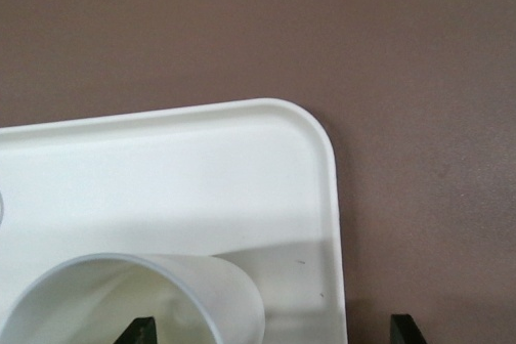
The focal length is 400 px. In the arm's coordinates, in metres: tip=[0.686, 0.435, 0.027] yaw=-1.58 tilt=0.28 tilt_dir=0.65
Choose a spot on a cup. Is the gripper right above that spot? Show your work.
Cup: at (205, 303)
Where the gripper would land: (273, 321)
Gap right in the picture ≈ -0.009 m
Gap up in the picture ≈ 0.018 m
Picture right, in the arm's axes = (cos(yaw), sin(yaw)) = (cos(-1.58), sin(-1.58)) = (-0.009, -1.000)
Picture up, in the arm's axes = (-sin(yaw), cos(yaw)) = (1.000, -0.009)
Move = gap right × picture right + gap up × picture up = -0.009 × (-0.009, -1.000) + 0.018 × (1.000, -0.009) = (0.018, 0.009) m
New position = tip + move = (0.686, 0.435) + (0.018, 0.009) = (0.704, 0.444) m
Length of the move = √(0.018² + 0.009²) = 0.02012 m
Lined up (within 0.02 m)? 0.02012 ≥ 0.02, so no
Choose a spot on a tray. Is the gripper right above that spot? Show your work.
Tray: at (229, 180)
Where the gripper would land: (273, 321)
Gap right in the picture ≈ -0.028 m
Gap up in the picture ≈ 0.062 m
Picture right, in the arm's axes = (cos(yaw), sin(yaw)) = (cos(-1.58), sin(-1.58)) = (-0.009, -1.000)
Picture up, in the arm's axes = (-sin(yaw), cos(yaw)) = (1.000, -0.009)
Move = gap right × picture right + gap up × picture up = -0.028 × (-0.009, -1.000) + 0.062 × (1.000, -0.009) = (0.062, 0.027) m
New position = tip + move = (0.686, 0.435) + (0.062, 0.027) = (0.748, 0.462) m
Length of the move = √(0.062² + 0.027²) = 0.068 m
Lined up (within 0.02 m)? 0.068 ≥ 0.02, so no
